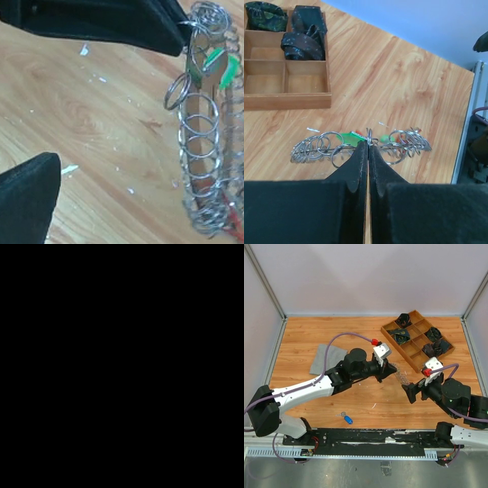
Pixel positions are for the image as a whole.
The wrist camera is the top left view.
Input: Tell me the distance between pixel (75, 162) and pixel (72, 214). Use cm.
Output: About 5.0cm
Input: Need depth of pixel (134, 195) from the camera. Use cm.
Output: About 43.2cm
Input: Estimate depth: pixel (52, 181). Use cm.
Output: About 15.2cm
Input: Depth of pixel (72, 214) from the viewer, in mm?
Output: About 431mm
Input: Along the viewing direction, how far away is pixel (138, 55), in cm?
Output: About 48.8cm
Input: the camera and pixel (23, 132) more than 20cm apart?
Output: Yes
